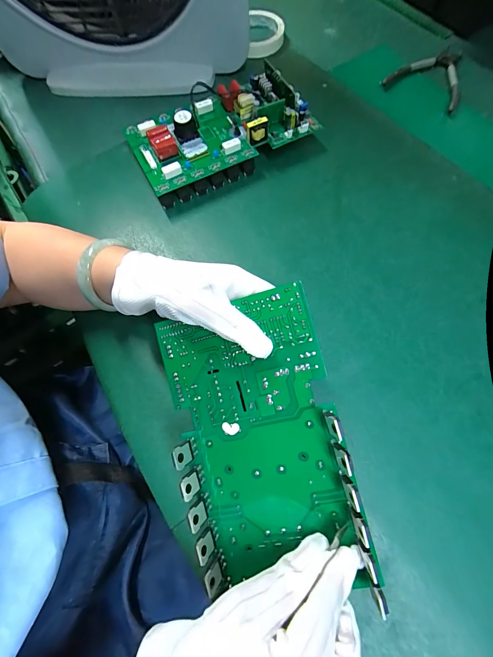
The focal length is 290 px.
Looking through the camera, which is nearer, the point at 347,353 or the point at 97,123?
the point at 347,353

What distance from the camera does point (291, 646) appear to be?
0.531 ft

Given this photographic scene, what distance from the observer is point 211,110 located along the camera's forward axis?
0.378 metres

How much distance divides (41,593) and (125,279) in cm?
25.0

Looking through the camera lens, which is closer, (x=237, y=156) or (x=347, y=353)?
(x=347, y=353)

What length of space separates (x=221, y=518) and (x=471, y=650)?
21.8 centimetres

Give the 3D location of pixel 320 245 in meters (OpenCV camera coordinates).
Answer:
(0.090, -0.100, 0.347)

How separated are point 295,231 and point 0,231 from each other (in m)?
0.317

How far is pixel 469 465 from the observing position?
10.27 inches

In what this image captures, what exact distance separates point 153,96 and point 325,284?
0.398m

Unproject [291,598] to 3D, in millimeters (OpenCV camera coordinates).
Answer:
(28, 170, 181)

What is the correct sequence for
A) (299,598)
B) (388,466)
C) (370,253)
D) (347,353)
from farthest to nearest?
(370,253)
(347,353)
(388,466)
(299,598)

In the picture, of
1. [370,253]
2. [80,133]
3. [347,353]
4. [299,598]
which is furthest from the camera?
[80,133]

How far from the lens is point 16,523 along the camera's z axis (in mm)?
231

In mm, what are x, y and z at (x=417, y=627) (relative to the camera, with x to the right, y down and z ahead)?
(135, 235, 226)

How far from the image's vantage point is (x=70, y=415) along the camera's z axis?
363mm

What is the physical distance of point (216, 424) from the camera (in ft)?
0.765

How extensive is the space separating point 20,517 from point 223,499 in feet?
0.544

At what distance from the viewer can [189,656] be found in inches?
6.59

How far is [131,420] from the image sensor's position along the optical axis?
0.938ft

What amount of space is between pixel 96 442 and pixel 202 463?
0.186 metres

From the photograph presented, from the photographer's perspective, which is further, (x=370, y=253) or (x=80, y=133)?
(x=80, y=133)

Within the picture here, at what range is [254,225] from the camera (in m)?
0.355
